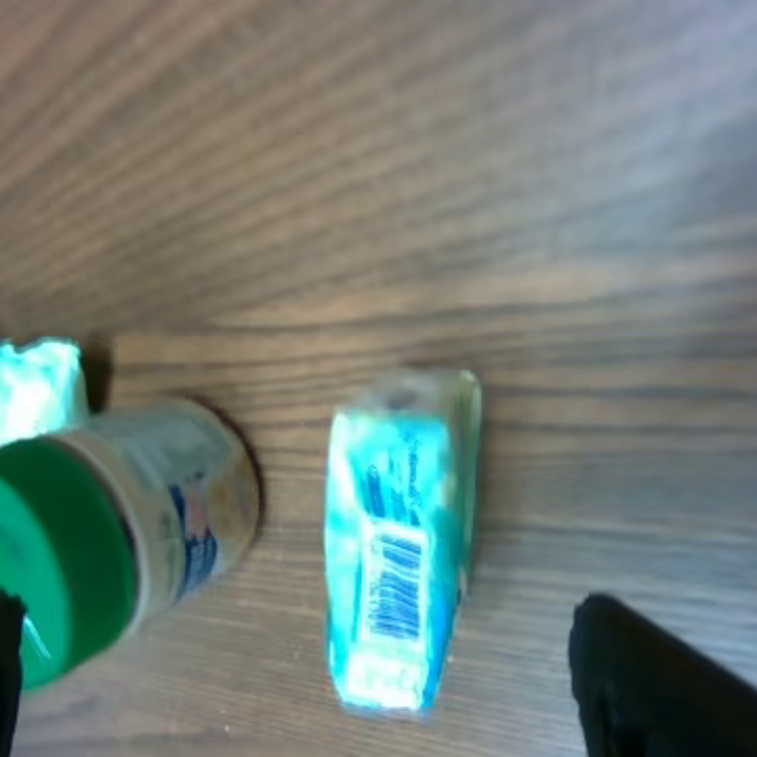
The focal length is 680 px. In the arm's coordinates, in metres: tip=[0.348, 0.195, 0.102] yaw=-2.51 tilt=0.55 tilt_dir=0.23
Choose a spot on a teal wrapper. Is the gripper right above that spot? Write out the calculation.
Teal wrapper: at (400, 490)
Where the gripper would land: (462, 477)
Offset right in the image ≈ -0.012 m
Offset up in the image ≈ -0.003 m
Image right, in the arm's axes = (cos(yaw), sin(yaw)) = (cos(-2.51), sin(-2.51)) = (-0.807, -0.590)
Image up, in the arm's axes = (-sin(yaw), cos(yaw)) = (0.590, -0.807)
Move = offset right × image right + offset up × image up = -0.012 × (-0.807, -0.590) + (-0.003) × (0.590, -0.807) = (0.008, 0.010) m
Goal = tip + move = (0.348, 0.195) + (0.008, 0.010) = (0.356, 0.205) m
Length of the move = √(0.008² + 0.010²) = 0.013 m
Lined up (within 0.02 m)? 0.013 < 0.02, so yes
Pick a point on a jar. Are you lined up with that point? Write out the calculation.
Jar: at (93, 518)
Where the gripper would land: (462, 477)
Offset right in the image ≈ -0.089 m
Offset up in the image ≈ -0.020 m
Image right, in the arm's axes = (cos(yaw), sin(yaw)) = (cos(-2.51), sin(-2.51)) = (-0.807, -0.590)
Image up, in the arm's axes = (-sin(yaw), cos(yaw)) = (0.590, -0.807)
Move = offset right × image right + offset up × image up = -0.089 × (-0.807, -0.590) + (-0.020) × (0.590, -0.807) = (0.060, 0.069) m
Goal = tip + move = (0.348, 0.195) + (0.060, 0.069) = (0.408, 0.264) m
Length of the move = √(0.060² + 0.069²) = 0.091 m
Lined up (within 0.02 m)? 0.091 ≥ 0.02, so no
